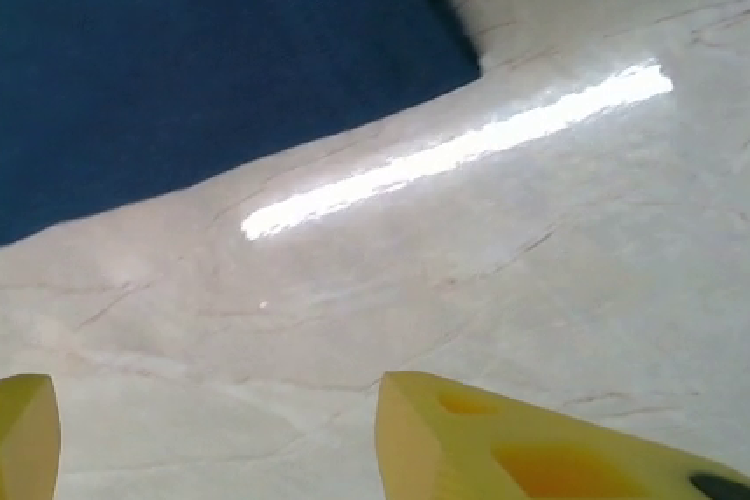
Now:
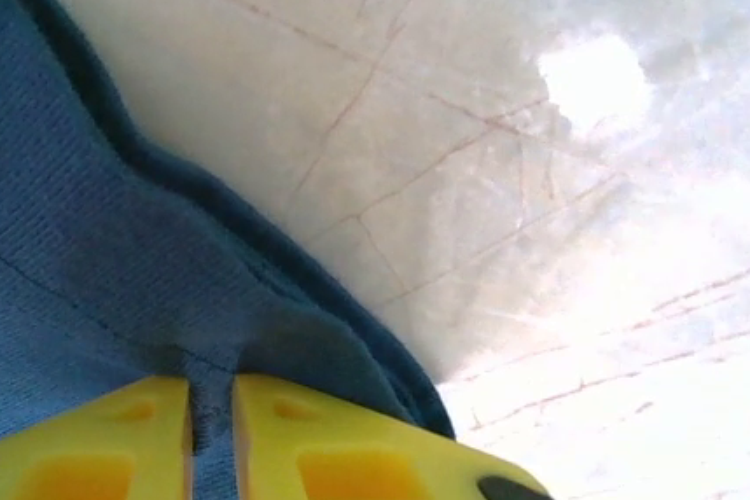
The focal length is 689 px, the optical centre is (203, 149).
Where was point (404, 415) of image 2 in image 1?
on the gripper
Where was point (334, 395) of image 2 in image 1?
on the gripper
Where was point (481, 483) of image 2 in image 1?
on the gripper
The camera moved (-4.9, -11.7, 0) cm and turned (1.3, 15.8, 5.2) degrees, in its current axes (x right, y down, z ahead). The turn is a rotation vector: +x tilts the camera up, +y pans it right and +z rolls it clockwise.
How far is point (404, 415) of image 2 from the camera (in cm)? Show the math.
Match in image 1: it moves with the camera, so can't triangulate
Depth by eye: about 8.2 cm
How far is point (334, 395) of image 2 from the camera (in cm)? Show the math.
Match in image 1: it moves with the camera, so can't triangulate
Depth by eye: about 8.1 cm
